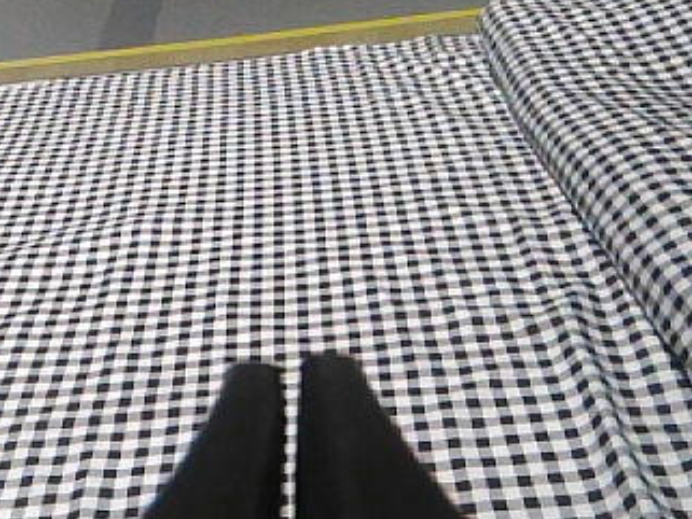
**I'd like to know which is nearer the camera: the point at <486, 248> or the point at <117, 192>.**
the point at <486, 248>

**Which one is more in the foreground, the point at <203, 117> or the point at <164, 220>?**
the point at <164, 220>

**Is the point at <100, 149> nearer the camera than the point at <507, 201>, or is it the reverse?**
the point at <507, 201>

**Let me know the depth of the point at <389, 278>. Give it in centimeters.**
96.2 centimeters

